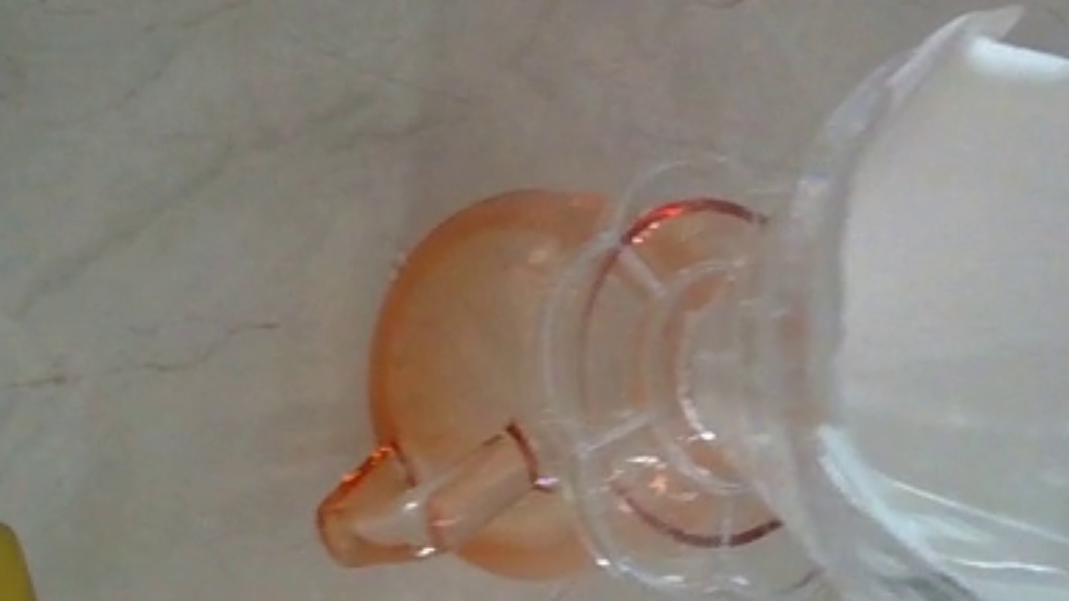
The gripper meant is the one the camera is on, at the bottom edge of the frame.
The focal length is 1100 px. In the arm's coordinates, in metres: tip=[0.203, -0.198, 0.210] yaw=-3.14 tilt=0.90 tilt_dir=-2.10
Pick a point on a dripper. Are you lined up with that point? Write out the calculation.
Dripper: pixel (669, 402)
Spot straight below the gripper: (118, 524)
Gap right in the image ~ 0.086 m
Gap up in the image ~ 0.025 m
Image right, in the arm's axes = (cos(yaw), sin(yaw)) = (cos(-3.14), sin(-3.14)) = (-1.000, -0.002)
Image up, in the arm's axes = (-sin(yaw), cos(yaw)) = (0.002, -1.000)
Move = gap right * image right + gap up * image up = 0.086 * (-1.000, -0.002) + 0.025 * (0.002, -1.000) = (-0.086, -0.025) m
New position = tip + move = (0.203, -0.198) + (-0.086, -0.025) = (0.117, -0.223) m
Length of the move = sqrt((-0.086)**2 + (-0.025)**2) = 0.090 m
Lined up (within 0.02 m)? 0.090 >= 0.02, so no
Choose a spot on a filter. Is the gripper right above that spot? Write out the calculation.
Filter: pixel (1031, 307)
Spot straight below the gripper: (118, 524)
Gap right in the image ~ 0.116 m
Gap up in the image ~ 0.038 m
Image right, in the arm's axes = (cos(yaw), sin(yaw)) = (cos(-3.14), sin(-3.14)) = (-1.000, -0.002)
Image up, in the arm's axes = (-sin(yaw), cos(yaw)) = (0.002, -1.000)
Move = gap right * image right + gap up * image up = 0.116 * (-1.000, -0.002) + 0.038 * (0.002, -1.000) = (-0.116, -0.038) m
New position = tip + move = (0.203, -0.198) + (-0.116, -0.038) = (0.087, -0.236) m
Length of the move = sqrt((-0.116)**2 + (-0.038)**2) = 0.122 m
Lined up (within 0.02 m)? 0.122 >= 0.02, so no
